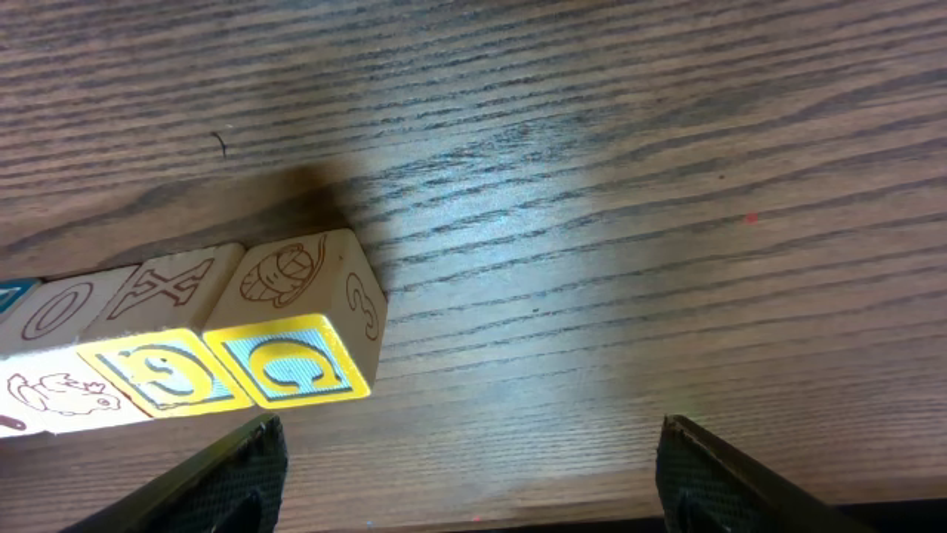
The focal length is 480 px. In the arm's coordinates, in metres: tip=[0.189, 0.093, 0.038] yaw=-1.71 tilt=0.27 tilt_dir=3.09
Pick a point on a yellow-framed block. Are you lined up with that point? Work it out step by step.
Yellow-framed block: at (287, 360)
Where the gripper would land: (466, 277)
Error right in the image: about -0.041 m
Error up in the image: about 0.001 m
Image right, in the arm's axes = (cos(yaw), sin(yaw)) = (cos(-1.71), sin(-1.71)) = (-0.139, -0.990)
Image up, in the arm's axes = (-sin(yaw), cos(yaw)) = (0.990, -0.139)
Move = error right * image right + error up * image up = -0.041 * (-0.139, -0.990) + 0.001 * (0.990, -0.139) = (0.007, 0.040) m
Goal = tip + move = (0.189, 0.093) + (0.007, 0.040) = (0.196, 0.133) m
Distance to move = sqrt(0.007^2 + 0.040^2) = 0.041 m
Lined up (within 0.02 m)? 0.041 >= 0.02, so no
